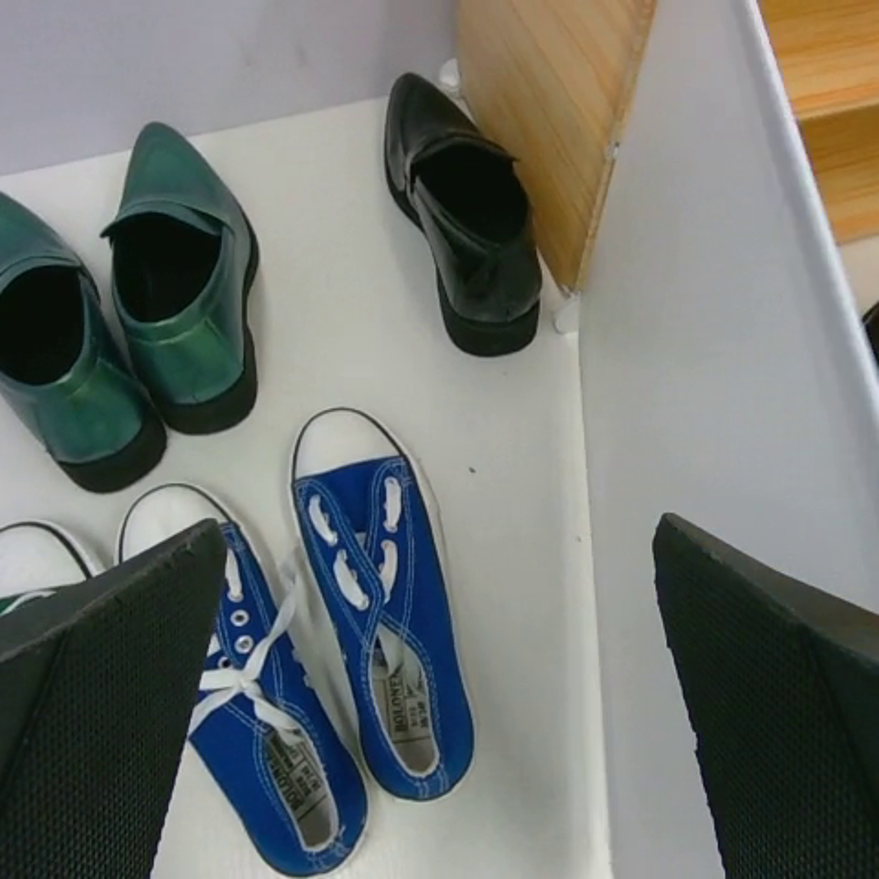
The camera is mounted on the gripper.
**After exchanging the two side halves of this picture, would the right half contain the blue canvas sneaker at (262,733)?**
yes

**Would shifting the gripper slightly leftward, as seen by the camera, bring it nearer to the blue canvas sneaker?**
yes

